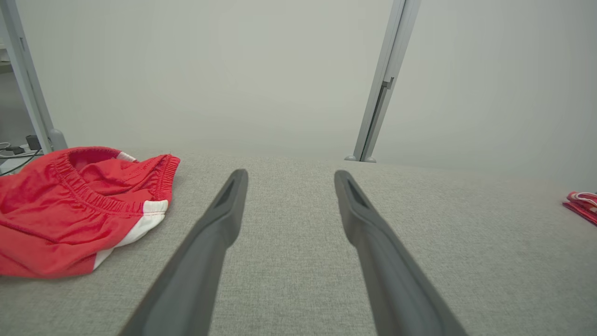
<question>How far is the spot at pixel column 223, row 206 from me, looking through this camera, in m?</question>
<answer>0.081</answer>
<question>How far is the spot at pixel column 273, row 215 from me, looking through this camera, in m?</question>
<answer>0.279</answer>
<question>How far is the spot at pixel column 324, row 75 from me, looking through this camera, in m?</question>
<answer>0.644</answer>
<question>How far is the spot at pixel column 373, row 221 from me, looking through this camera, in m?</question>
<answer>0.075</answer>
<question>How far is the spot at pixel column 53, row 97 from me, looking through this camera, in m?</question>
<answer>0.649</answer>
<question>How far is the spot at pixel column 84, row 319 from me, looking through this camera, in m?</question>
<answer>0.164</answer>
